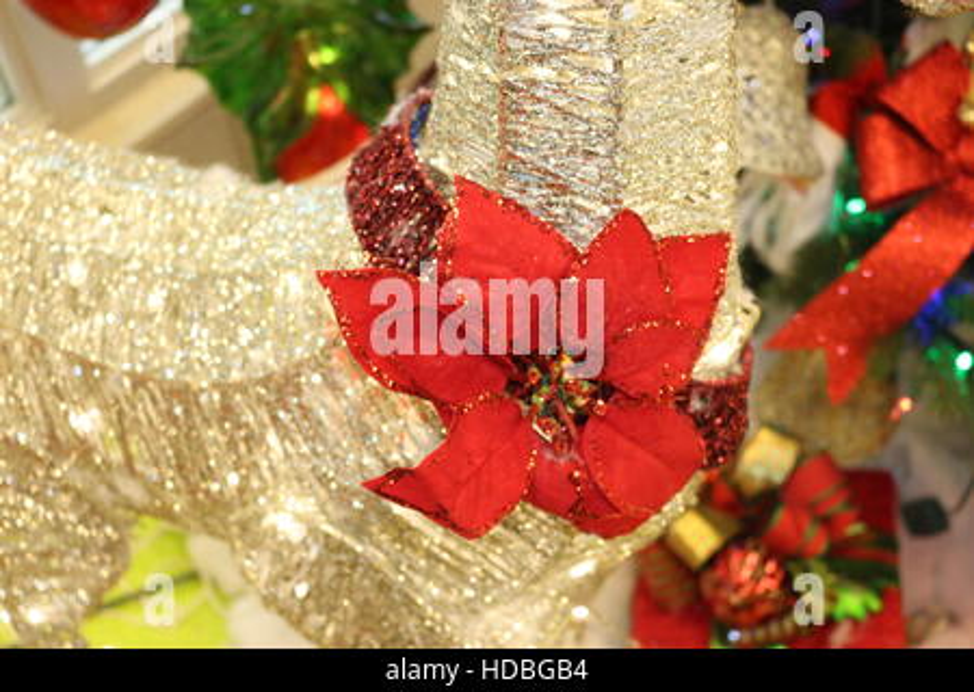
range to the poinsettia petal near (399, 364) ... 76.5 centimetres.
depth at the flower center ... 77.5 centimetres.
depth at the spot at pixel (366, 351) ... 76.7 centimetres.
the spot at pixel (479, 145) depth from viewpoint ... 79.6 centimetres.
